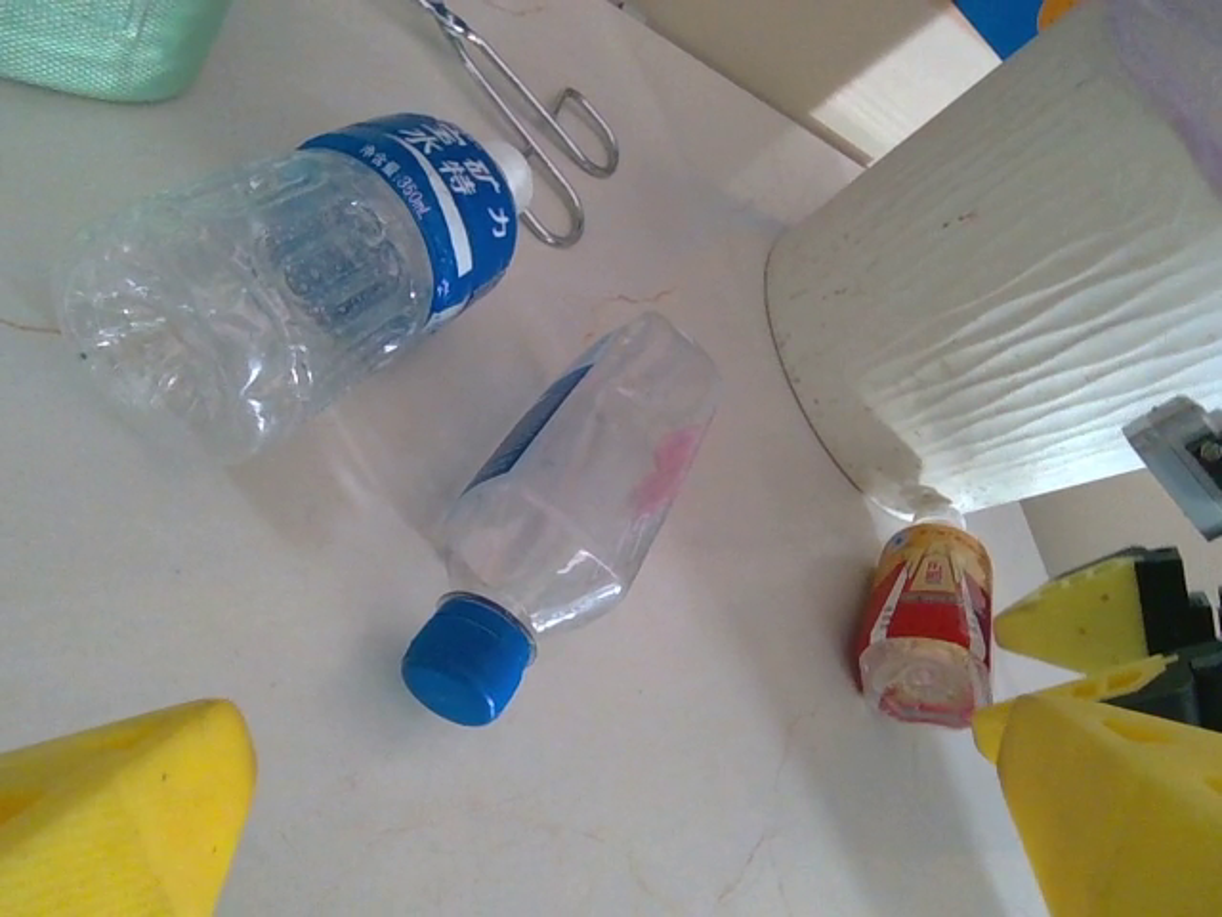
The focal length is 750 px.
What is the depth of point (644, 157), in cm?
42.7
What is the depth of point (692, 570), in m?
0.32
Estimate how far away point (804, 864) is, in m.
0.30
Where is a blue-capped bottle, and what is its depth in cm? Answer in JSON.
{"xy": [564, 501], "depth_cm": 22.0}
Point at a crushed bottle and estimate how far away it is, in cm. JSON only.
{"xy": [268, 268], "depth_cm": 16.7}
